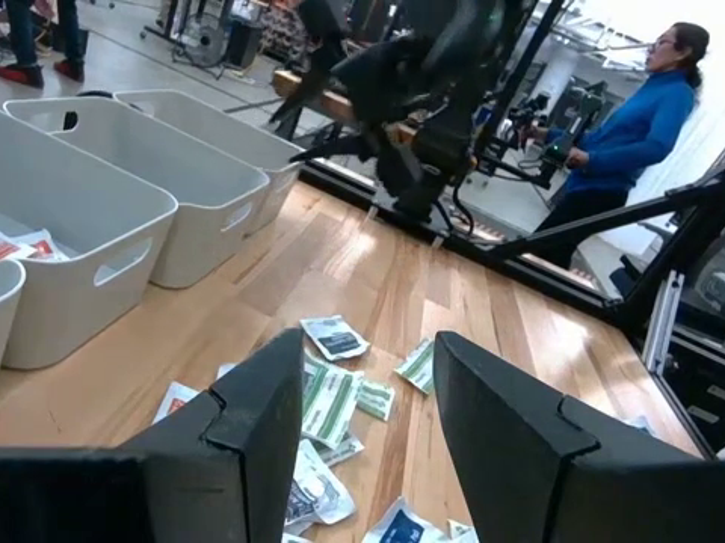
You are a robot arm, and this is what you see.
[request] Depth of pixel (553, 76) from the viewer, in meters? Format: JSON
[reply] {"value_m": 2.870}
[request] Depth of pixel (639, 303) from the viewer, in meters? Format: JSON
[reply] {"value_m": 0.757}
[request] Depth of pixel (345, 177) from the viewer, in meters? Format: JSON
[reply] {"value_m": 0.788}
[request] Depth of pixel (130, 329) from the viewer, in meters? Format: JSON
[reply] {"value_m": 0.323}
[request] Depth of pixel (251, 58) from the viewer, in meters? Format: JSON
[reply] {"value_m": 3.931}
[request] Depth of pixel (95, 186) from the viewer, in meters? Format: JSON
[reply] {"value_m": 0.347}
